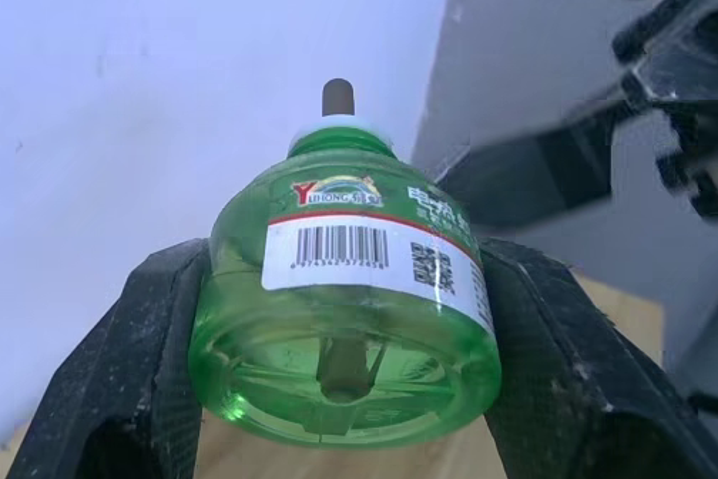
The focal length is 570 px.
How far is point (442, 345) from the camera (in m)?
0.068
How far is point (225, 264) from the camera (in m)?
0.077
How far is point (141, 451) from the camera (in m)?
0.060
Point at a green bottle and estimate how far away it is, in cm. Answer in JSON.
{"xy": [342, 335], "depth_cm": 6.7}
